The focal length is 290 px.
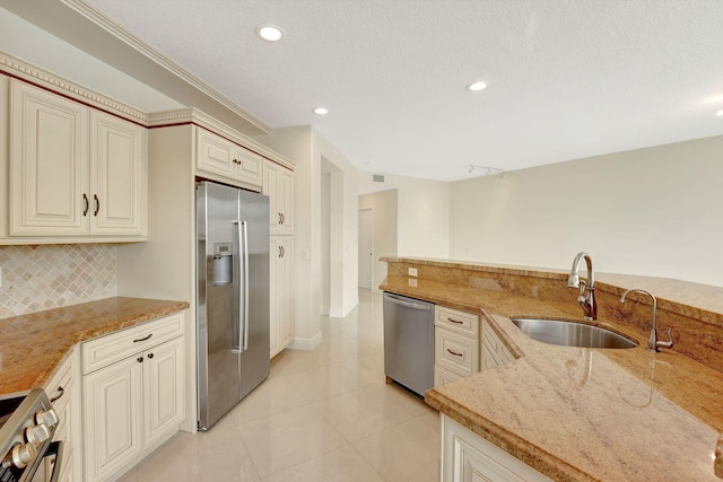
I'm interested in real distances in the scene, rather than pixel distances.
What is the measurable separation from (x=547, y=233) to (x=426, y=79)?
456cm

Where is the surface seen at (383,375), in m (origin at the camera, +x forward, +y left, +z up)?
(2.92, -0.22, -1.33)

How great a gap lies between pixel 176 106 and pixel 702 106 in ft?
17.2

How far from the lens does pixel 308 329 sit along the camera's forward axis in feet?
11.6

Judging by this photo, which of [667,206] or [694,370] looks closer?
[694,370]

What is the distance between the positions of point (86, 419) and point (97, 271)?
1.02 meters

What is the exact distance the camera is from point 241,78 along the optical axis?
2.46 metres

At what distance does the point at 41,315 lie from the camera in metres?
1.68

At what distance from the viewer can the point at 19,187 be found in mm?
1404

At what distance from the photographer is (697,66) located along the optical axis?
91.3 inches

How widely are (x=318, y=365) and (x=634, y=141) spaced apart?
17.4 ft

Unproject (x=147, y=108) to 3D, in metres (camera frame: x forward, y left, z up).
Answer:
(2.42, 1.75, 1.08)

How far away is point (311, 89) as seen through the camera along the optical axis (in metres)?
2.66

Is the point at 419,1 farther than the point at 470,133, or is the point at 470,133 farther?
the point at 470,133

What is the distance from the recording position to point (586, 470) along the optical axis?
23.2 inches

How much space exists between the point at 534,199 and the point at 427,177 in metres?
2.25

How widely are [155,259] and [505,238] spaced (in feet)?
20.6

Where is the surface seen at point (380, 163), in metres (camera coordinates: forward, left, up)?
(5.43, -0.34, 1.44)

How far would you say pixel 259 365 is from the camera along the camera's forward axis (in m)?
2.62

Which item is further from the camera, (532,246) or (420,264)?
(532,246)

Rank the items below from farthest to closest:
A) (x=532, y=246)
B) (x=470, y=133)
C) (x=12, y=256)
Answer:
1. (x=532, y=246)
2. (x=470, y=133)
3. (x=12, y=256)

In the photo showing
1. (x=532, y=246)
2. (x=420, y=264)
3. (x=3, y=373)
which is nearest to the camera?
(x=3, y=373)

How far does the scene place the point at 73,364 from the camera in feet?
4.48
